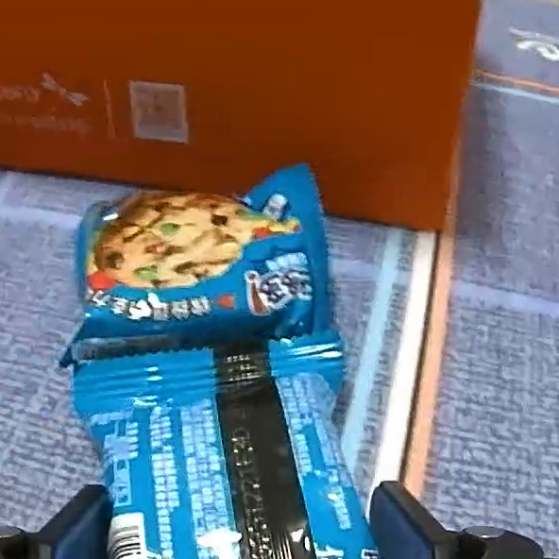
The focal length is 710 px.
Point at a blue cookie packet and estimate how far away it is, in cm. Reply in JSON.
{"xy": [177, 267], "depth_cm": 19.1}
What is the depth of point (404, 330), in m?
0.211
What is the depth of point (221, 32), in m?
0.203
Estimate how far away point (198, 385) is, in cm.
15.2
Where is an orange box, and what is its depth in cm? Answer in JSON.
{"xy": [304, 21], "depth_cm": 19.3}
